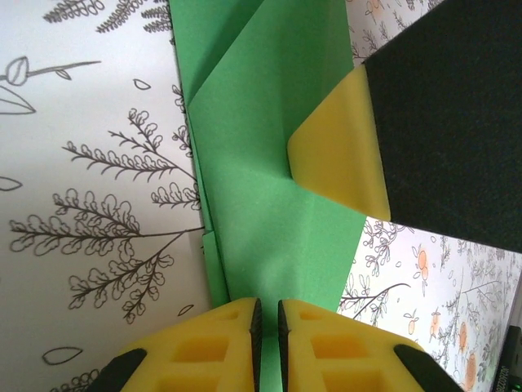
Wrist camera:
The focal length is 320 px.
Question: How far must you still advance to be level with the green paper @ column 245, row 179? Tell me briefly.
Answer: 2.2 centimeters in the pointing direction.

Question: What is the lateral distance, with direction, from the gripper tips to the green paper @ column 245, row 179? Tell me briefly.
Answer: Approximately 0.7 centimeters left.

